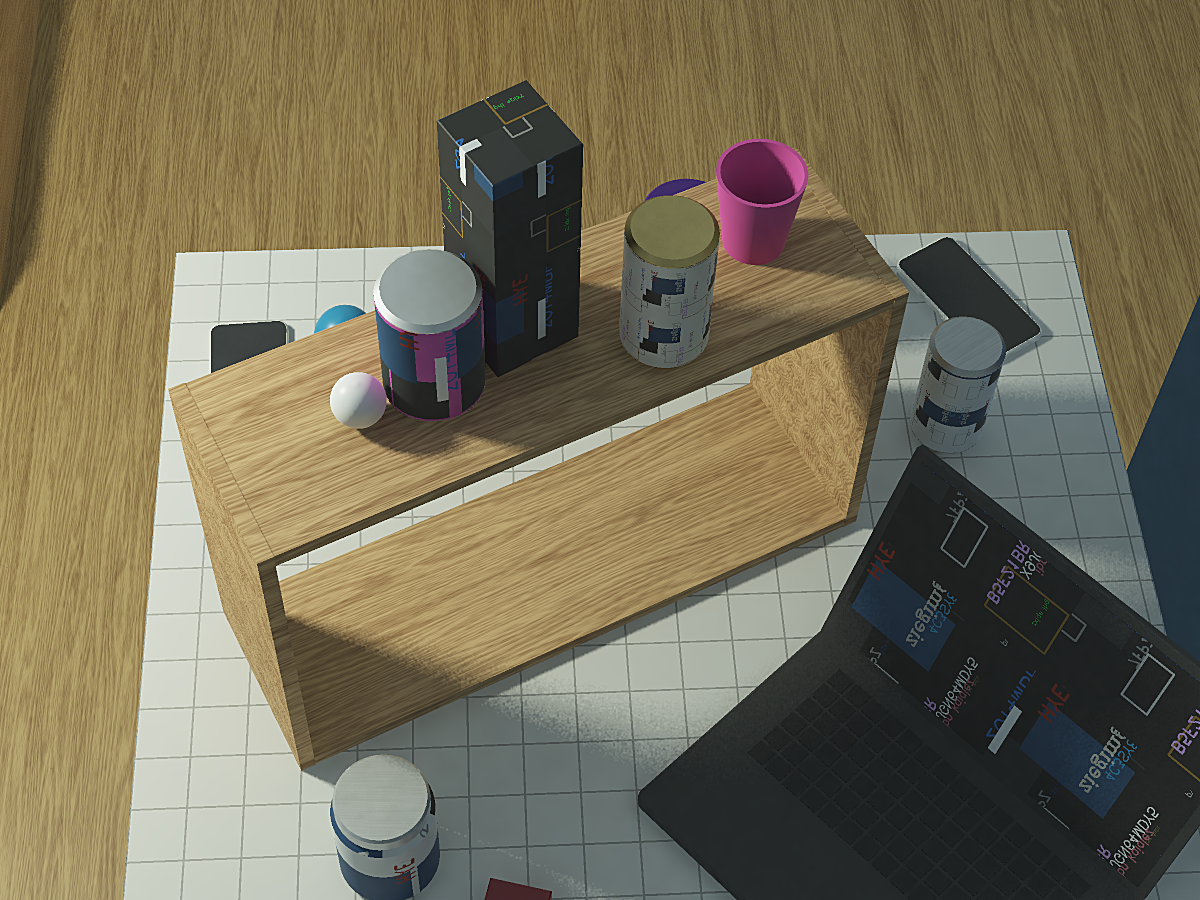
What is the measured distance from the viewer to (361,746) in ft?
5.479

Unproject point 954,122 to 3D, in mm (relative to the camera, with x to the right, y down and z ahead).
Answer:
(531, -491, 3082)

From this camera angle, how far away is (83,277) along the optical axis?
9.419ft

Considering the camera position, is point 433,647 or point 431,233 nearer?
point 433,647

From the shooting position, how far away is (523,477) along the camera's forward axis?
1825 millimetres

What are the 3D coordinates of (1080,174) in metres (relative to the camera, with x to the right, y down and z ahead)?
(0.708, -0.406, 3.028)

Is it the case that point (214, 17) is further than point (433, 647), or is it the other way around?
point (214, 17)

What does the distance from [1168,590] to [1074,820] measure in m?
0.696

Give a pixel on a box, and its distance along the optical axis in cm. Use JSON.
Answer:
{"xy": [515, 219], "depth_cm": 136.3}

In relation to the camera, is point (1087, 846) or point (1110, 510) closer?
point (1087, 846)

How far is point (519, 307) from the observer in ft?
4.729

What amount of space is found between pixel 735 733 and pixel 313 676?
1.146 feet

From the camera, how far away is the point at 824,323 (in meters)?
1.528

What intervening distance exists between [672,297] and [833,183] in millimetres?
1629

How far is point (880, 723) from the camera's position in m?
1.680

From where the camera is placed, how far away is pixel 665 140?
3047mm

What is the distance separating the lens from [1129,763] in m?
1.564

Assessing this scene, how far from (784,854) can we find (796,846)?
1.2cm
